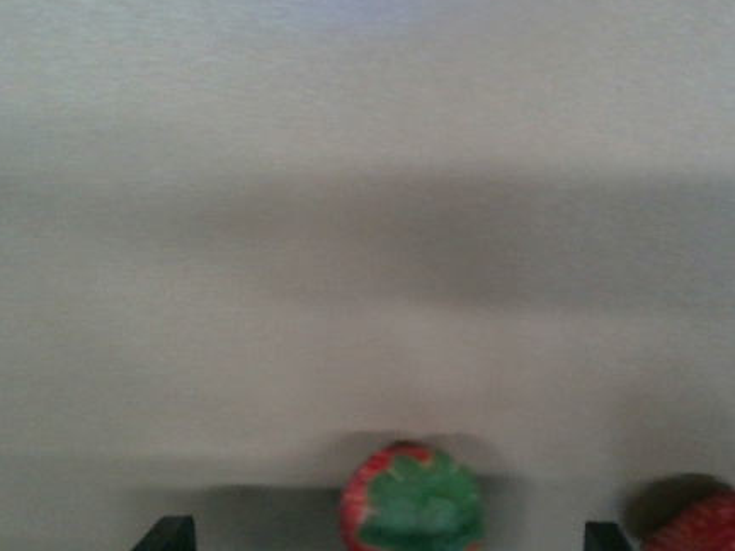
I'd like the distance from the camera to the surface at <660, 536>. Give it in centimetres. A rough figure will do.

16 cm.

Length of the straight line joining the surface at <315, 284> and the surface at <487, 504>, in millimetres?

70 mm.

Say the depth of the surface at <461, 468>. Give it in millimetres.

150 mm.

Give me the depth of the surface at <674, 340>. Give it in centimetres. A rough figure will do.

15 cm.

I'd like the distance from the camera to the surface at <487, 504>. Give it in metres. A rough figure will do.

0.16 m.

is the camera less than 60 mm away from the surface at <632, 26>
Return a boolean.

False

